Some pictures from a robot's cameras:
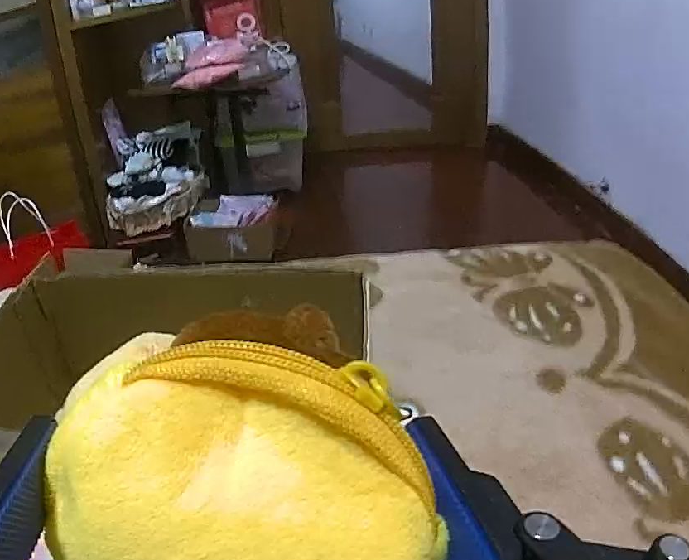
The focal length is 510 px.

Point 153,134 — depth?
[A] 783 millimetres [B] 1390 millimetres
B
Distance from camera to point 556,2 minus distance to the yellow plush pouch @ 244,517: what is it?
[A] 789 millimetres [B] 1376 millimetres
B
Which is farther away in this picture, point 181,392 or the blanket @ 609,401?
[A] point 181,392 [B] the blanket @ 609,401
B
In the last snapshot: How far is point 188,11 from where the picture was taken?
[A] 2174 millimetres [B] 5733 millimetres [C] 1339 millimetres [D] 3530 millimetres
C
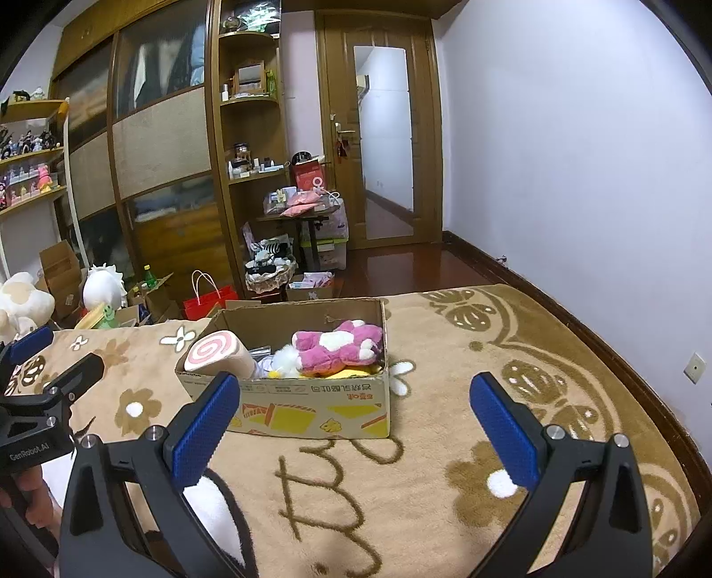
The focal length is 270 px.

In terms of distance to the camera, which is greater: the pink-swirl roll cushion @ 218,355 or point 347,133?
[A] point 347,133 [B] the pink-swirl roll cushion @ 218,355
A
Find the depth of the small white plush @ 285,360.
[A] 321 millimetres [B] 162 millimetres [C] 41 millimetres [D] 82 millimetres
A
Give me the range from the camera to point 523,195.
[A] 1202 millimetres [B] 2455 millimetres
A
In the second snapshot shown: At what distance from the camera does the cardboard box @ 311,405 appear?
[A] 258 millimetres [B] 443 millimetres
A
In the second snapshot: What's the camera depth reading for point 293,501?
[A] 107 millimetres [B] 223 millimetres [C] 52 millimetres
B
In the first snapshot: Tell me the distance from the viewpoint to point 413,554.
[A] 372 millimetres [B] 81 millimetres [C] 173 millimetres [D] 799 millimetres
B
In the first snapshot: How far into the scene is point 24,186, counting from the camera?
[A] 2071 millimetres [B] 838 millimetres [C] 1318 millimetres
C
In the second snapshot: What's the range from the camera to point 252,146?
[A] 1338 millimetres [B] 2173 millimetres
A
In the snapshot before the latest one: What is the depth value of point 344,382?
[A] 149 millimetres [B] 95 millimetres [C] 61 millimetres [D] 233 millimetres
B
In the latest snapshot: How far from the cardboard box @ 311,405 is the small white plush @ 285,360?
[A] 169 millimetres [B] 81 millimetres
B
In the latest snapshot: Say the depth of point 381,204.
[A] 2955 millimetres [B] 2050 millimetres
B
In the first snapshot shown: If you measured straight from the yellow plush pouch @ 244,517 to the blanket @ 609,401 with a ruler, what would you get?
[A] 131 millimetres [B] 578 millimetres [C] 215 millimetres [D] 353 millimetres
D
